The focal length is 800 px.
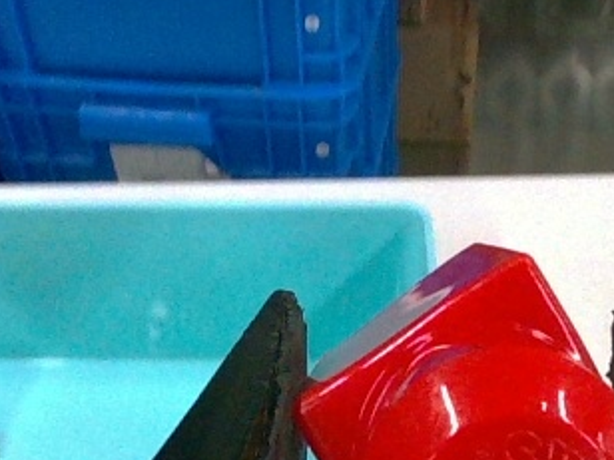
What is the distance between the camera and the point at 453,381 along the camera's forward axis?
7.4cm

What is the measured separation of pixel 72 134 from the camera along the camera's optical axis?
65.6 cm

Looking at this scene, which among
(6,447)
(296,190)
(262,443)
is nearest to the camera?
(262,443)

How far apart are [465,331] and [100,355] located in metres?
0.386

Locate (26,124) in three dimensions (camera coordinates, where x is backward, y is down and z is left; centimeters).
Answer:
(-65.7, -8.5, 22.2)

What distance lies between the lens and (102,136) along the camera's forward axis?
0.635 meters

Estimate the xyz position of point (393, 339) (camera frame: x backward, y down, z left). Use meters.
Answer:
(-0.088, 0.012, -0.009)

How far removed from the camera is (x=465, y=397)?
72 mm

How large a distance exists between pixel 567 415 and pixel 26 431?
391 mm

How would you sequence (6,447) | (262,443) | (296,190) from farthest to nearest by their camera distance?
(296,190) → (6,447) → (262,443)

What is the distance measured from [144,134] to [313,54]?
14.9 centimetres

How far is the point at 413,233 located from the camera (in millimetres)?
374

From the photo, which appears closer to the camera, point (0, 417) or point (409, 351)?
point (409, 351)

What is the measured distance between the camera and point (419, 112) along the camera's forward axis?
105.7 centimetres

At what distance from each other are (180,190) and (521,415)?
0.527m

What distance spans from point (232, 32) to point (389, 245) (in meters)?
0.263

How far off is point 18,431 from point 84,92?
11.48 inches

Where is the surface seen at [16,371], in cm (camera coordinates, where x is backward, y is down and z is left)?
(-44.8, 7.4, 15.2)

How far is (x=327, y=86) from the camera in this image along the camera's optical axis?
0.591 m

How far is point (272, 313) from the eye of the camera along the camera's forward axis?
9.4cm

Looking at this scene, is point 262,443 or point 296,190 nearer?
point 262,443

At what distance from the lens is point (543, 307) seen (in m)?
0.088
